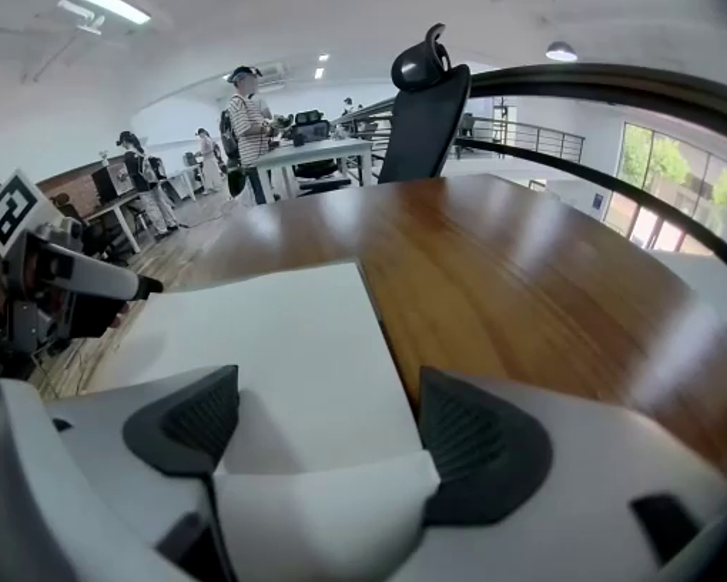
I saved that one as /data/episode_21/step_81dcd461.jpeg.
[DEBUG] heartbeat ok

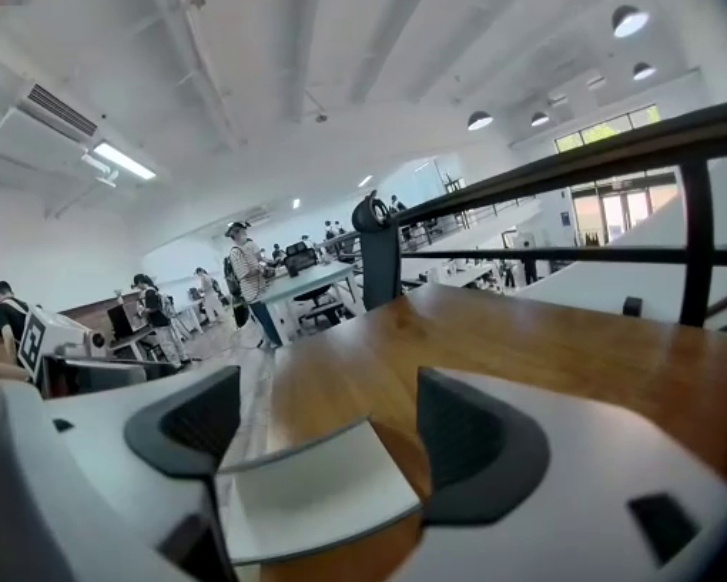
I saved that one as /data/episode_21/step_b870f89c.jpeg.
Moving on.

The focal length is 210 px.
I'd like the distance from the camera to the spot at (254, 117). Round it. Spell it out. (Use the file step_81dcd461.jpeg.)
One hundred thirty-one centimetres
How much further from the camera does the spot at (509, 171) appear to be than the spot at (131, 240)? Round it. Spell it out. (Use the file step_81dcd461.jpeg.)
Two hundred sixty-five centimetres
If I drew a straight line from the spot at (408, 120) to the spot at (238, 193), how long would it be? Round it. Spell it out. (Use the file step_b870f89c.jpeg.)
Four hundred thirteen centimetres
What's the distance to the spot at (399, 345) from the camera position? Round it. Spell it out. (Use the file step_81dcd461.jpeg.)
Thirteen centimetres
